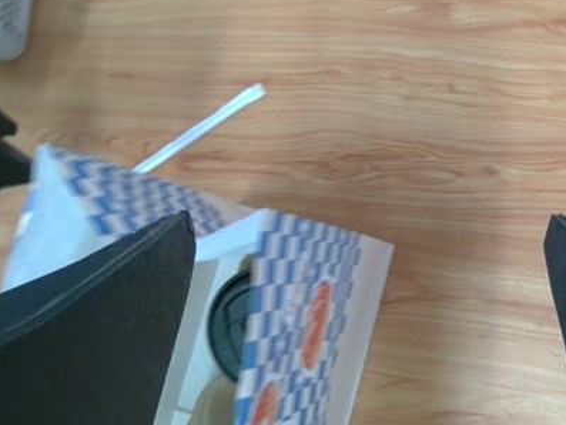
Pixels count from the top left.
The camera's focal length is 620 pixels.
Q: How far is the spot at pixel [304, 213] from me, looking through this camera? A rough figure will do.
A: 0.56 metres
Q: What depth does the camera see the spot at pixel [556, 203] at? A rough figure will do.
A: 0.49 metres
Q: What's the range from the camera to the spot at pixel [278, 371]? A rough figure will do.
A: 0.31 metres
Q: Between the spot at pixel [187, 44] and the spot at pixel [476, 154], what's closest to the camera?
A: the spot at pixel [476, 154]
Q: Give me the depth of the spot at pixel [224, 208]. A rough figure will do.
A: 0.48 metres
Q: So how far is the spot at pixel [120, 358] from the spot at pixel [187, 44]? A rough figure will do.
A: 0.54 metres
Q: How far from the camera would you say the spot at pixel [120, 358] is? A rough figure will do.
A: 0.12 metres
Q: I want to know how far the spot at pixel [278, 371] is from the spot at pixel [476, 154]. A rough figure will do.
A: 0.30 metres
